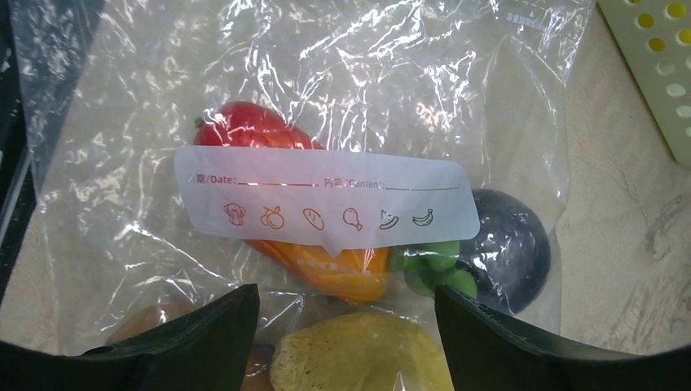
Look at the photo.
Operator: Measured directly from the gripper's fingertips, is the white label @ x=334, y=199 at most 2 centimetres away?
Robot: no
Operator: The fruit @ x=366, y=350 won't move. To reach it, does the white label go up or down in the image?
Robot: down
